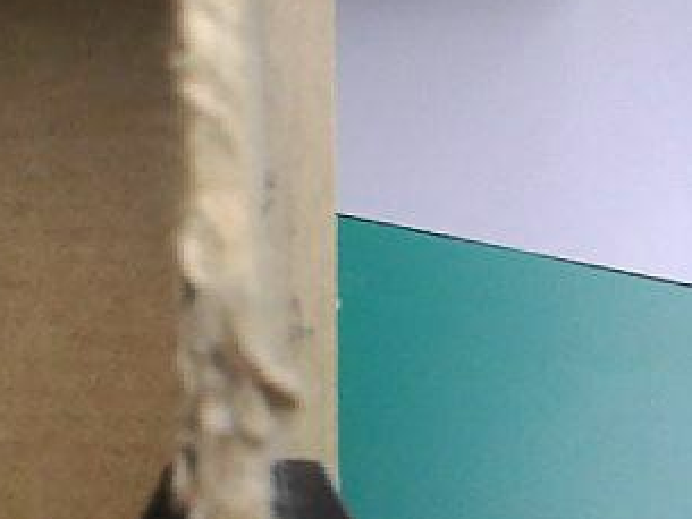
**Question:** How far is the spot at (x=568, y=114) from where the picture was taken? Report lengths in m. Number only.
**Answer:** 1.906

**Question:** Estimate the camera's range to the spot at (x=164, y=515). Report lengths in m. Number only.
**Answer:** 0.102

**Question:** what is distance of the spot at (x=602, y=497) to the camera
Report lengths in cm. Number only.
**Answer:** 51.8

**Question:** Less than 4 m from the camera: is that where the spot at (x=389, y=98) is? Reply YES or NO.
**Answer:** YES

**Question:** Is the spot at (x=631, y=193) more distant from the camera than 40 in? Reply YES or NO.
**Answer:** YES

